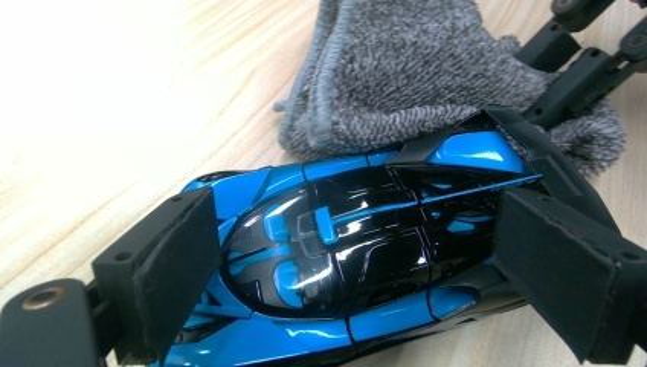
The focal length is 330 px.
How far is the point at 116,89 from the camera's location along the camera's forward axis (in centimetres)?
17.2

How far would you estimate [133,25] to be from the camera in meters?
0.205

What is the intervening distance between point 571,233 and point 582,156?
0.097 meters

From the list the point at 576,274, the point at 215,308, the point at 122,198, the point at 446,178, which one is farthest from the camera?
the point at 122,198

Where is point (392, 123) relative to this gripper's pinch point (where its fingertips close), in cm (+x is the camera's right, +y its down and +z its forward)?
(1.6, -3.0, 1.1)

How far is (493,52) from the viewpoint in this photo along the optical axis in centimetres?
12.7

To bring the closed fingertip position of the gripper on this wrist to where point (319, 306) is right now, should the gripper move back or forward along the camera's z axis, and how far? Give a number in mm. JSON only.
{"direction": "back", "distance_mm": 22}

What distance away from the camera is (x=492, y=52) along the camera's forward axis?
5.00 inches

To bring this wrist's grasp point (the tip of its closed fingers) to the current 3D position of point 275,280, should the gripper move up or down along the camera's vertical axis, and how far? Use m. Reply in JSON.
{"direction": "down", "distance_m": 0.020}

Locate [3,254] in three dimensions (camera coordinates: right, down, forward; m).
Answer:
(-0.117, 0.026, 0.120)

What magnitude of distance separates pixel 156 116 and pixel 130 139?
0.056 ft

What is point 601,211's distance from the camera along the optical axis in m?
0.092

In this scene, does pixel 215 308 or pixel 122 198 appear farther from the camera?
pixel 122 198

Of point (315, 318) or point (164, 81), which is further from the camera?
point (164, 81)

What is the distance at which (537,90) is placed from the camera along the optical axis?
0.451 feet

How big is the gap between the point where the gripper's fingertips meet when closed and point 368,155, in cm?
2.3

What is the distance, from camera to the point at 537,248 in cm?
7.3

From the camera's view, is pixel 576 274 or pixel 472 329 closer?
pixel 576 274

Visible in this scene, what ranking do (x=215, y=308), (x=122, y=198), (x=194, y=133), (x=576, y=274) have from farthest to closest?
(x=194, y=133) > (x=122, y=198) > (x=215, y=308) > (x=576, y=274)

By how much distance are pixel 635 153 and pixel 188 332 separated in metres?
0.213

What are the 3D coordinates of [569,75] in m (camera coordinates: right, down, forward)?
(0.098, -0.043, 0.131)

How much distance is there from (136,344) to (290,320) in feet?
0.131

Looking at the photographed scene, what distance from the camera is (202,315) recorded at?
0.084m

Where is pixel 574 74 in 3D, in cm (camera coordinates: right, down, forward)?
(9.9, -4.3, 13.0)

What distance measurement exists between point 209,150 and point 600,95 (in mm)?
165

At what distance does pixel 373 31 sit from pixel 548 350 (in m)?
0.127

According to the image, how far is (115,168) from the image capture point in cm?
14.4
